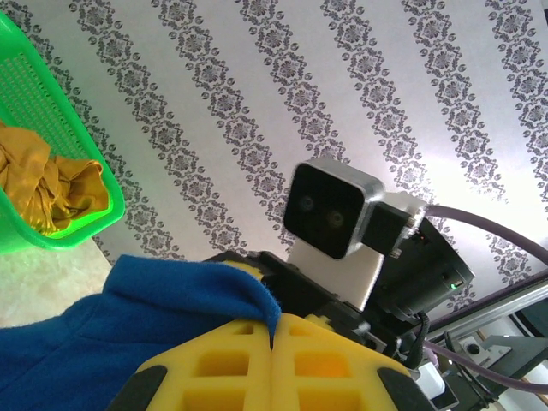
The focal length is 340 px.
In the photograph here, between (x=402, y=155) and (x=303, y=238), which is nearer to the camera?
(x=303, y=238)

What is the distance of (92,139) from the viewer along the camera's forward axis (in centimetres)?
65.4

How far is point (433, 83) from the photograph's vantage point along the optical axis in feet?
2.11

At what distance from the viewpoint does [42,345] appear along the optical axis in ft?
0.34

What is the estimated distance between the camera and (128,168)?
671mm

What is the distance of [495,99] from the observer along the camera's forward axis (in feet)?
2.15

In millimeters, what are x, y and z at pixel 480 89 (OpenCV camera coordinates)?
(413, -231, 648)

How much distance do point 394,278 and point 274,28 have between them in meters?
0.54

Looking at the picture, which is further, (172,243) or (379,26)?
(172,243)

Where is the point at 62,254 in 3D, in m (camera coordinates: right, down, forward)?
(-0.331, 0.075, 0.538)

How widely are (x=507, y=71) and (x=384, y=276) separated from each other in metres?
0.63

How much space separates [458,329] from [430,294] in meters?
0.66

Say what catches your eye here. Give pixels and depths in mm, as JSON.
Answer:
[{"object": "blue cloth", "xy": [103, 334], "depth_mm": 105}]

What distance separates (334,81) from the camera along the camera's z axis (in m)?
0.64

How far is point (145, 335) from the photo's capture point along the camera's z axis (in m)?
0.10

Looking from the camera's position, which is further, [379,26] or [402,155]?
[402,155]

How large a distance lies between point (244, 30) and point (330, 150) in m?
0.28

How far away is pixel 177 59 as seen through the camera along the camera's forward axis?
0.62m
